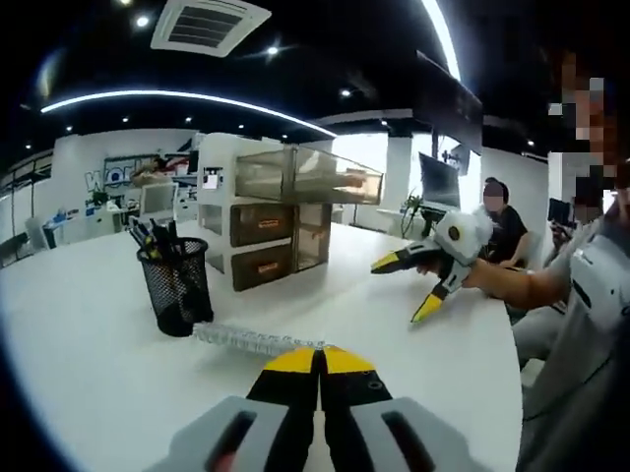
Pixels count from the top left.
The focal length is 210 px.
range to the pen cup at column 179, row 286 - 179 millimeters.
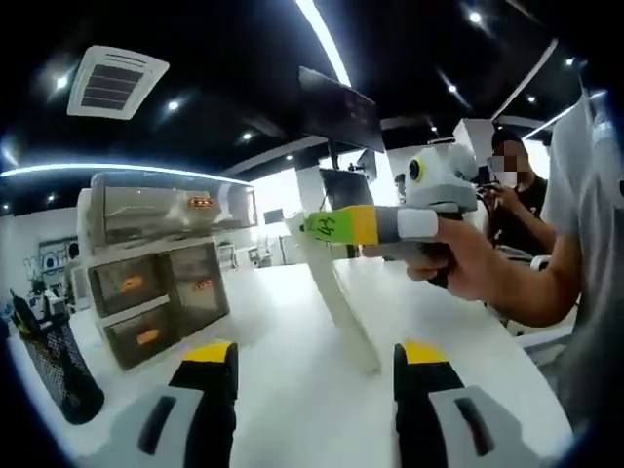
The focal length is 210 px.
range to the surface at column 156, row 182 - 134 millimeters.
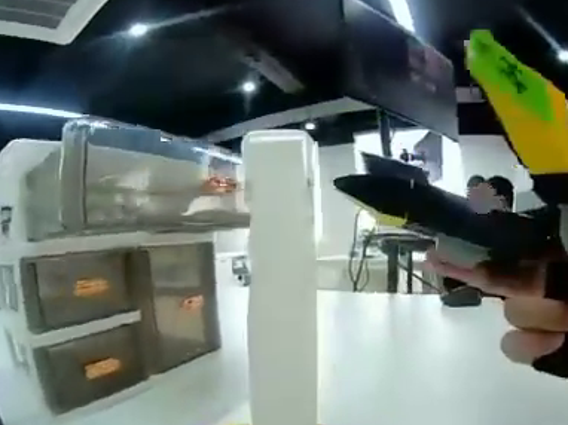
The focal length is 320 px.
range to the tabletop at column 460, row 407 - 186 millimeters.
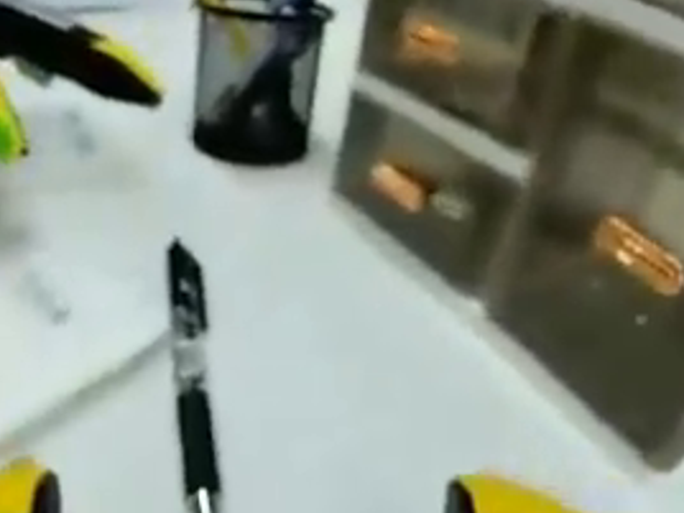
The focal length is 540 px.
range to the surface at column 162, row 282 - 223 millimeters.
